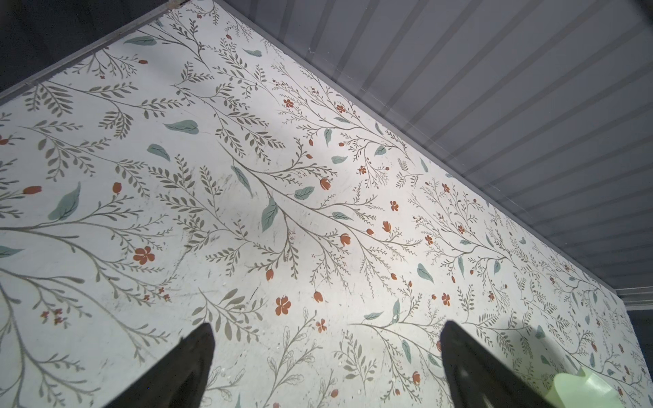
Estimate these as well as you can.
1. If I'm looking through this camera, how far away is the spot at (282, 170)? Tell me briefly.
About 28.8 cm.
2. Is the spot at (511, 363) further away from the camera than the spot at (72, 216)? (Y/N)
Y
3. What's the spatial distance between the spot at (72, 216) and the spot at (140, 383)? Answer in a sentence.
It comes to 19.9 cm.
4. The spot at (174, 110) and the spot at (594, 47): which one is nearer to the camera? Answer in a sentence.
That would be the spot at (174, 110).
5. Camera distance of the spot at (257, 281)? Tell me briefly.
Estimated at 22.6 cm.
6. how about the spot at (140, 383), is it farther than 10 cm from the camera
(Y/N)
N
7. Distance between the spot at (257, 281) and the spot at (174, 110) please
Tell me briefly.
Roughly 20.0 cm.
